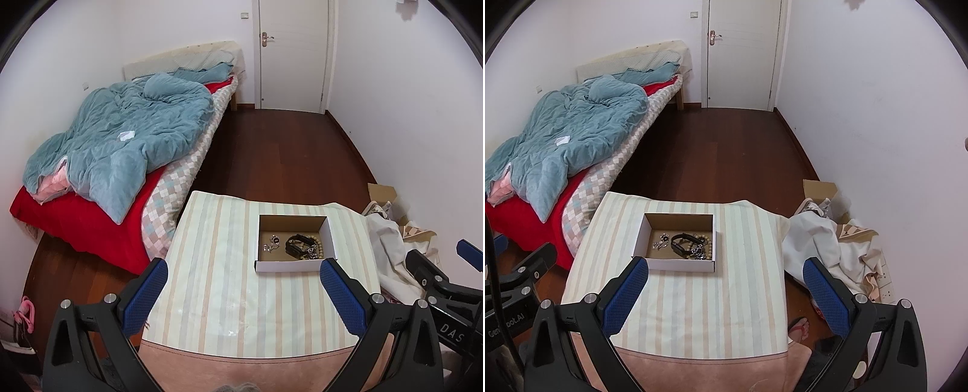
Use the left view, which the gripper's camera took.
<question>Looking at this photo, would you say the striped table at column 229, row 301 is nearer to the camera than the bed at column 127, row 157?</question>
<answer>Yes</answer>
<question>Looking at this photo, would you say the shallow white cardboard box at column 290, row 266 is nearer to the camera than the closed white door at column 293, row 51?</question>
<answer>Yes</answer>
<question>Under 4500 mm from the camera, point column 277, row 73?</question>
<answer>Yes</answer>
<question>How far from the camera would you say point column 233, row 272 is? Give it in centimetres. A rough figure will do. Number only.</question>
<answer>42</answer>
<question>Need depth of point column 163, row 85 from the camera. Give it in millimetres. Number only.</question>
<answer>1046</answer>
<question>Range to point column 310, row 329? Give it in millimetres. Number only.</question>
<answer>320</answer>
